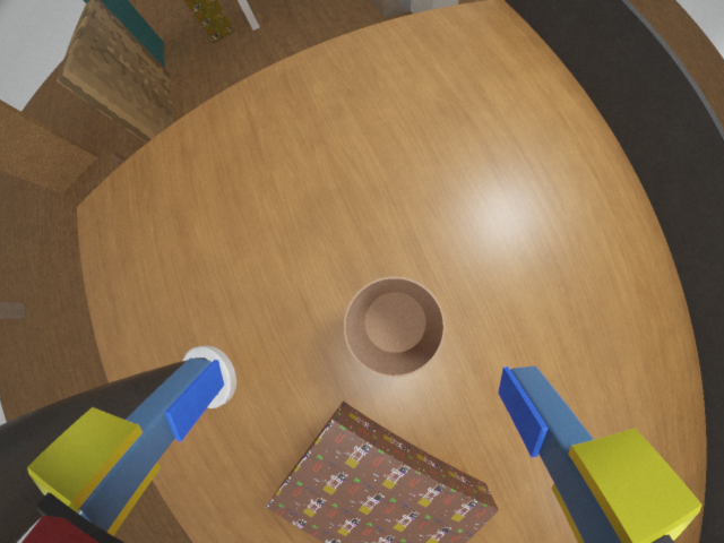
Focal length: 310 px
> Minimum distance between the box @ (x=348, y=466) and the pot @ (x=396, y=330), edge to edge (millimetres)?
75 millimetres
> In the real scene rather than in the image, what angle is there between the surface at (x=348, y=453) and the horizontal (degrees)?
0°
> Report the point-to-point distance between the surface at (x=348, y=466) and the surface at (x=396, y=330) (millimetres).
174 millimetres
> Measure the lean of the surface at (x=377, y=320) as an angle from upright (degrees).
90°
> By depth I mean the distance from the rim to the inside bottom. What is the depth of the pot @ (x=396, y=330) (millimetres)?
79 millimetres
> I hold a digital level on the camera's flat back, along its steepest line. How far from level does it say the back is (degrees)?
9°
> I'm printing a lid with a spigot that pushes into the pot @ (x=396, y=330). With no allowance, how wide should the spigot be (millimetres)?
96 millimetres
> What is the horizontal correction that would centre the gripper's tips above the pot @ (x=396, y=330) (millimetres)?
10 millimetres
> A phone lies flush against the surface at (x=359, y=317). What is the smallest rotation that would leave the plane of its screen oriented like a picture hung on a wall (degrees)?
9°
